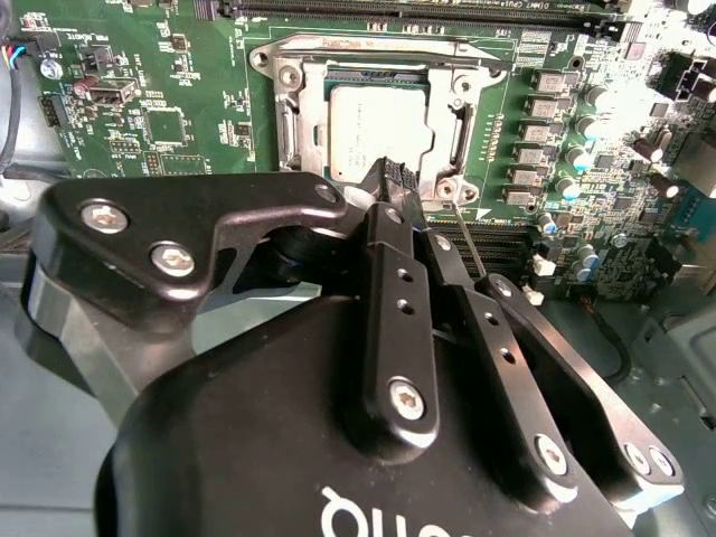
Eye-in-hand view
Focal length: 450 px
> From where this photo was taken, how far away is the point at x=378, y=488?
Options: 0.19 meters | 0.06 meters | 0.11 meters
0.06 meters
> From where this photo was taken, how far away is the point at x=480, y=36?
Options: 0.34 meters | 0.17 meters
0.17 meters
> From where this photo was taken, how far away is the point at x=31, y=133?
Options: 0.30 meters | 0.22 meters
0.22 meters
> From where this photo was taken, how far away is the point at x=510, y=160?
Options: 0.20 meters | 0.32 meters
0.20 meters
